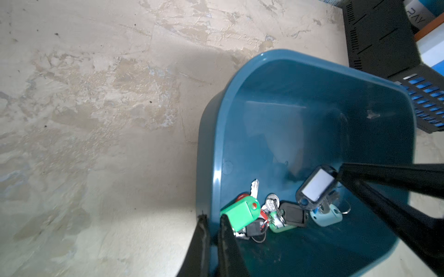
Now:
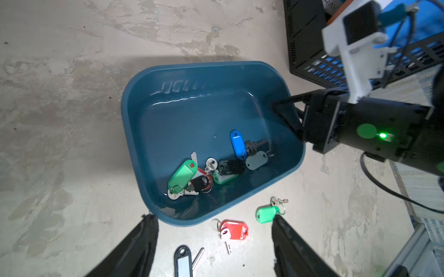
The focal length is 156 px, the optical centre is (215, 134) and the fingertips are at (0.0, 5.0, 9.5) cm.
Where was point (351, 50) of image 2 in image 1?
out of view
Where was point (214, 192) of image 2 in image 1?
[268, 244]
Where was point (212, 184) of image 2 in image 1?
[267, 230]
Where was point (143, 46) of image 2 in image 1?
[191, 50]
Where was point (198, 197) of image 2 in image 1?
[248, 244]
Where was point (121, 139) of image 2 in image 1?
[156, 152]
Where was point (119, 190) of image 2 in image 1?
[146, 217]
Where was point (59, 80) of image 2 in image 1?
[101, 77]
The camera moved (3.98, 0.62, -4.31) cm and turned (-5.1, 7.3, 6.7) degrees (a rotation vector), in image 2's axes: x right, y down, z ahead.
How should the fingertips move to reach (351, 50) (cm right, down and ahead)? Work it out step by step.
Same point in image 1: out of view, so can't triangulate
Estimated depth ≈ 16.4 cm
Right of the camera ≈ 14.4 cm
Down from the camera ≈ -8.3 cm
From the fingertips = (right, down, depth) − fingertips = (14.4, -8.3, 16.4) − (0.0, 5.0, 9.5) = (14.4, -13.3, 6.9) cm
Between the fingers? no
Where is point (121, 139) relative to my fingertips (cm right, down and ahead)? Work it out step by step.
Same point in image 1: (156, 152)
Lens distortion: small
With the camera's turn undone = (156, 152) rotated by (5.1, -7.3, -6.7) degrees = (135, 147)
Shift in x = 135 − 121 = 14 px
Pixels from centre = 135 − 215 = -80 px
Depth = (focal length × move right − pixels from centre × move ahead) / shift = (156 × 3.98 − (-80) × (-4.31)) / 14 = (620.88 − 344.8) / 14 = 276.08 / 14 = 19.7 cm
Right of the camera = (x − centre x) × depth / focal length = (121 − 215) × 19.7 / 156 = -11.9 cm
Down from the camera = (y − centre y) × depth / focal length = (139 − 134) × 19.7 / 156 = 0.6 cm
From the fingertips = (right, down, depth) − fingertips = (-11.9, 0.6, 19.7) − (0.0, 5.0, 9.5) = (-11.9, -4.4, 10.2) cm
Between the fingers? no
